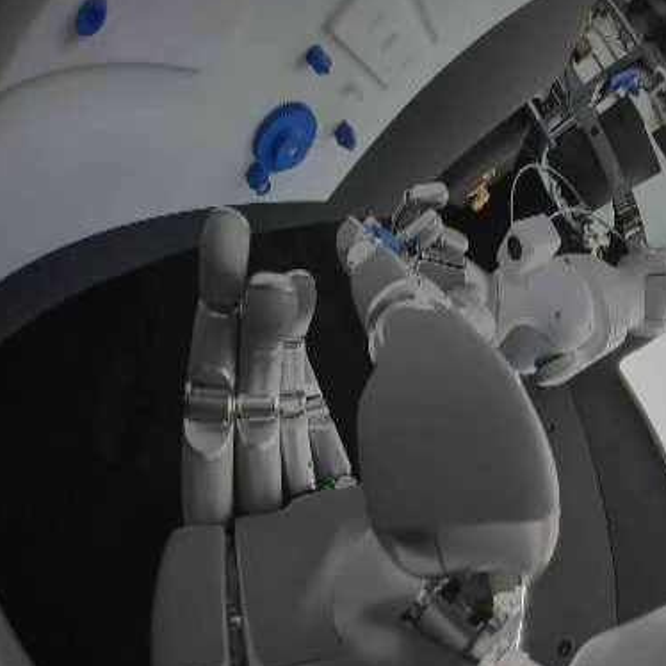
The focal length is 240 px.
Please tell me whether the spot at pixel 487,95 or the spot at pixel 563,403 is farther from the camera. The spot at pixel 563,403.
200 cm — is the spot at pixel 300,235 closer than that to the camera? Yep.
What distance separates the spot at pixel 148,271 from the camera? Roughly 48.6 cm.
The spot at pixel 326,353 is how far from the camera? Roughly 80.0 cm.
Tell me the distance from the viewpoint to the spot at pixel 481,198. Roughly 153.0 cm.
